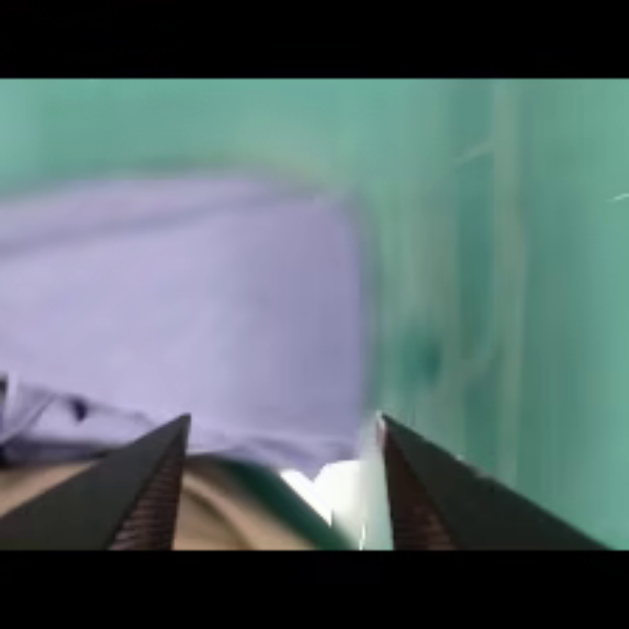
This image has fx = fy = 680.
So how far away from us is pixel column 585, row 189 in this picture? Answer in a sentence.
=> I'd estimate 313 mm.
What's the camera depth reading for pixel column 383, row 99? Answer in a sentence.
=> The camera is 332 mm from pixel column 383, row 99.
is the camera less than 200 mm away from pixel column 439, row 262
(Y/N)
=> N
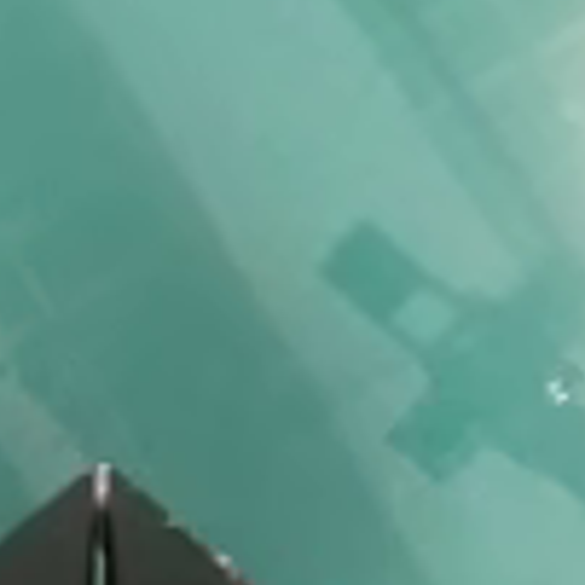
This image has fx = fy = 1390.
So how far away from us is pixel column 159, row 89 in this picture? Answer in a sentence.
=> I'd estimate 476 mm.
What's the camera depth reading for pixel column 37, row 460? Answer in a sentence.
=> The camera is 433 mm from pixel column 37, row 460.
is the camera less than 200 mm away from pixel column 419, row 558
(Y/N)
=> N
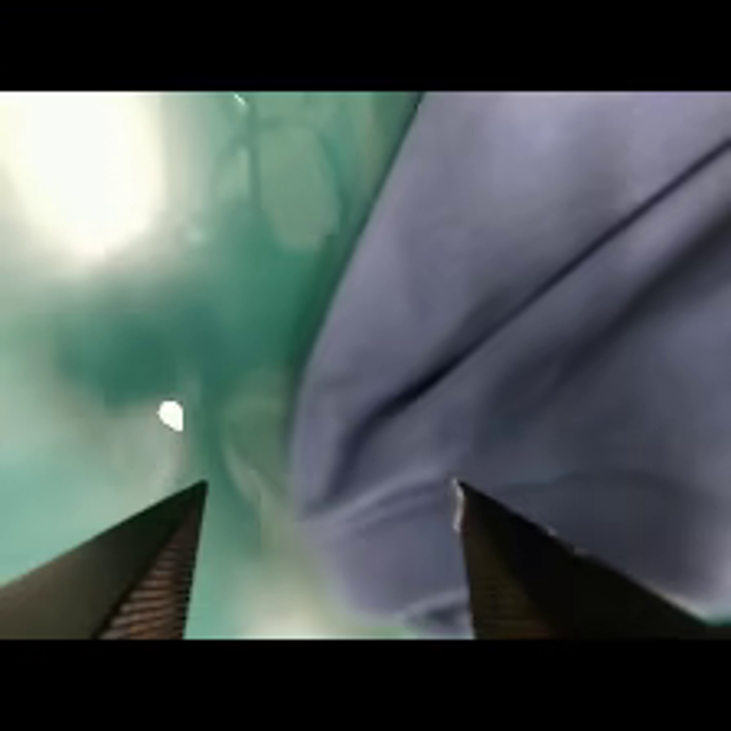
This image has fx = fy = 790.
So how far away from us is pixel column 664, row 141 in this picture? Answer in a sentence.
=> I'd estimate 170 mm.
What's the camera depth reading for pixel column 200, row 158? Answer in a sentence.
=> The camera is 159 mm from pixel column 200, row 158.
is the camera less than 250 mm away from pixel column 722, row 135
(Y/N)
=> Y
